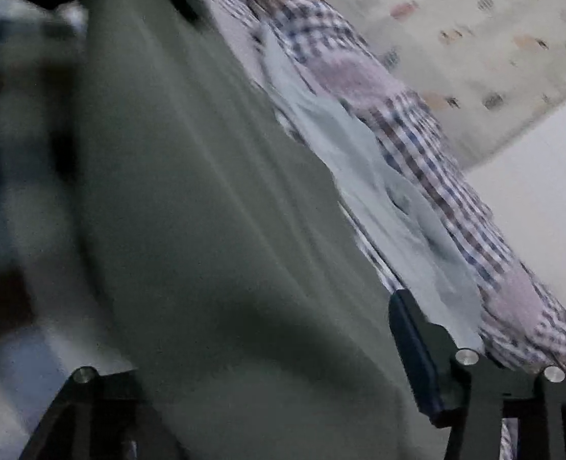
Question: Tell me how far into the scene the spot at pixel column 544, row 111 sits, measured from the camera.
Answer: 92.9cm

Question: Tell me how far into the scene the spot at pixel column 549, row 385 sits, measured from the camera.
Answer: 5.4cm

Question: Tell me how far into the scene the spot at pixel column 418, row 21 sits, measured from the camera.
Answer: 105.4cm

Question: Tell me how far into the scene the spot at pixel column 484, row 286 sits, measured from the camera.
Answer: 74.9cm

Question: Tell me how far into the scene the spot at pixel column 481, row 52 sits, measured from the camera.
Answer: 98.6cm

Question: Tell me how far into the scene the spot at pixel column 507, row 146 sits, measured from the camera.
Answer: 103.3cm

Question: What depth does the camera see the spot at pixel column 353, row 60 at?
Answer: 74.8cm

